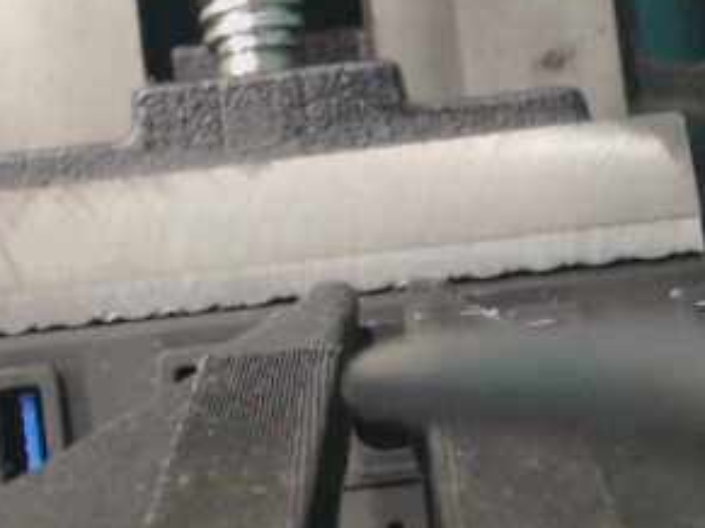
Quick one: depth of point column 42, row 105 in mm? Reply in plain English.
Estimated at 194 millimeters.
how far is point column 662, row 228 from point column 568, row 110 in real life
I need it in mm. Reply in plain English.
Looks like 18 millimeters.
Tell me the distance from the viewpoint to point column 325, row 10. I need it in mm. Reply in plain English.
The depth is 217 millimeters.
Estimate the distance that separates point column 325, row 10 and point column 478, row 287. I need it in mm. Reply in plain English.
Straight line: 52 millimeters.
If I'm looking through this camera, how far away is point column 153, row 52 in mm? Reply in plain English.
199 millimeters.
